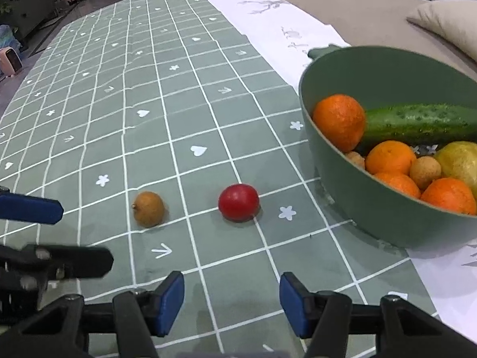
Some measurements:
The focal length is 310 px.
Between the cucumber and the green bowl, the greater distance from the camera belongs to the green bowl.
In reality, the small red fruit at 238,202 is 1 inch wide.
